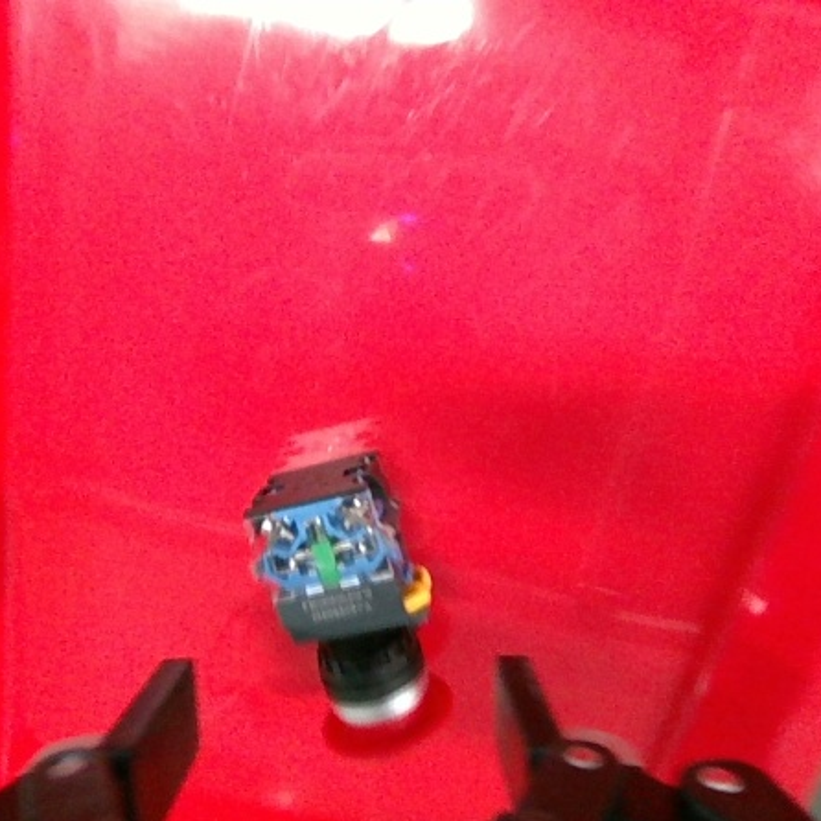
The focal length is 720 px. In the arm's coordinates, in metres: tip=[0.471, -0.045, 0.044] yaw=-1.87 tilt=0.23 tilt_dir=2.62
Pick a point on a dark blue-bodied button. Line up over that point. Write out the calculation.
Dark blue-bodied button: at (335, 575)
Going straight down, the gripper lands at: (356, 665)
Gap right in the image ≈ -0.004 m
Gap up in the image ≈ 0.026 m
Image right, in the arm's axes = (cos(yaw), sin(yaw)) = (cos(-1.87), sin(-1.87)) = (-0.295, -0.956)
Image up, in the arm's axes = (-sin(yaw), cos(yaw)) = (0.956, -0.295)
Move = gap right × image right + gap up × image up = -0.004 × (-0.295, -0.956) + 0.026 × (0.956, -0.295) = (0.026, -0.004) m
Target = tip + move = (0.471, -0.045) + (0.026, -0.004) = (0.497, -0.049) m
Length of the move = √(0.026² + (-0.004)²) = 0.026 m
Lined up already (within 0.02 m)? 0.026 ≥ 0.02, so no
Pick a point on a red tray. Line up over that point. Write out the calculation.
Red tray: at (129, 277)
Going straight down, the gripper lands at: (356, 665)
Gap right in the image ≈ -0.059 m
Gap up in the image ≈ 0.097 m
Image right, in the arm's axes = (cos(yaw), sin(yaw)) = (cos(-1.87), sin(-1.87)) = (-0.295, -0.956)
Image up, in the arm's axes = (-sin(yaw), cos(yaw)) = (0.956, -0.295)
Move = gap right × image right + gap up × image up = -0.059 × (-0.295, -0.956) + 0.097 × (0.956, -0.295) = (0.110, 0.028) m
Target = tip + move = (0.471, -0.045) + (0.110, 0.028) = (0.581, -0.017) m
Length of the move = √(0.110² + 0.028²) = 0.114 m
Lined up already (within 0.02 m)? 0.114 ≥ 0.02, so no
